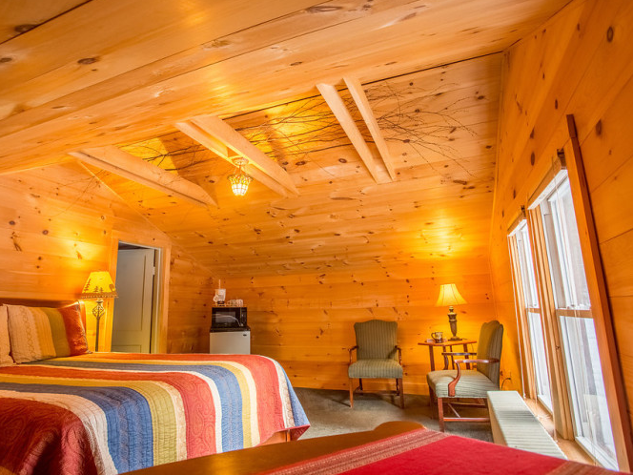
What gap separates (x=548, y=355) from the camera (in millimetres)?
2147

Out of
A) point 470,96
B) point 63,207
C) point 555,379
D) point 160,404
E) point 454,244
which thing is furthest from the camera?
point 454,244

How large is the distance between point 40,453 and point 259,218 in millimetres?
3394

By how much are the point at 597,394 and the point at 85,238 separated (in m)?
4.29

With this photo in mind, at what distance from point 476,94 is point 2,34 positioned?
2.86m

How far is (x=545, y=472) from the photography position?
1.87 ft

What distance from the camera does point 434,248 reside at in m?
4.58

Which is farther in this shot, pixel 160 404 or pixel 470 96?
pixel 470 96

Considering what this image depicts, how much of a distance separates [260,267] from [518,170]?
3.67 m

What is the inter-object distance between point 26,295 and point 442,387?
3704 millimetres

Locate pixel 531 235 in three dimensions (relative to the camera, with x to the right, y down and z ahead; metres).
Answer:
(1.22, -0.01, 2.27)

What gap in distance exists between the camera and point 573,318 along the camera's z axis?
6.18 feet

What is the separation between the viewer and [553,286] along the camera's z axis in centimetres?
210

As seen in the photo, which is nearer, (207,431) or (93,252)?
(207,431)

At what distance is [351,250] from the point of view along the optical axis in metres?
4.77

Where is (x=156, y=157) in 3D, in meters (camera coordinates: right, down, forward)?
(-1.67, -0.83, 3.99)

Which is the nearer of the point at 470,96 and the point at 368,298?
the point at 470,96

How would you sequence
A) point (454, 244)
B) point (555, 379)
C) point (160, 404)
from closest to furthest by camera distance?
point (160, 404) < point (555, 379) < point (454, 244)

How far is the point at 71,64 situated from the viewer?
42.7 inches

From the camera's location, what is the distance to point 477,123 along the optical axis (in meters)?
3.12

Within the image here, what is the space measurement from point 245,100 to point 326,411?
3.41 meters

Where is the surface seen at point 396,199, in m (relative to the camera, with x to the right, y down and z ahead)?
(0.79, -0.38, 3.92)

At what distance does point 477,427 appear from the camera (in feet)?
11.4
